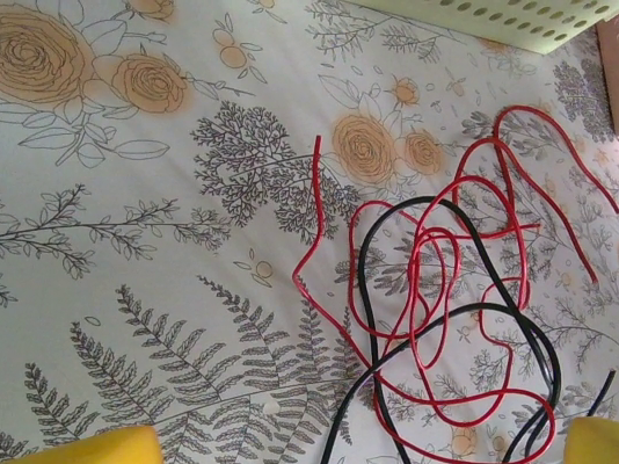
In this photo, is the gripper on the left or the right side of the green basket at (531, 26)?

left

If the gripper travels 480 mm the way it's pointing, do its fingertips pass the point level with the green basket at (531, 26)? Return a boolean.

true

